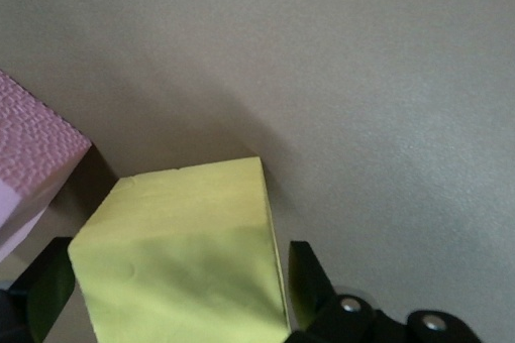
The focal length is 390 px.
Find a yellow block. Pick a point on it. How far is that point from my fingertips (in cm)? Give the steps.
Where the fingertips would meet: pixel (181, 263), depth ~ 16.4 cm
Yellow block: pixel (175, 259), depth ~ 11.8 cm
Ahead = object depth - fingertip depth = 11.8 - 16.4 = -4.6 cm
Right of the fingertips ~ 0.1 cm
Down from the fingertips ~ -1.9 cm
Distance = sqrt(ahead**2 + right**2 + down**2) = sqrt((-4.6)**2 + 0.1**2 + (-1.9)**2) = 5.0 cm
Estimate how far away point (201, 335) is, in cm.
12.3
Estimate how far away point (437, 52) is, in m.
0.154
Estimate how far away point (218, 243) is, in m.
0.115
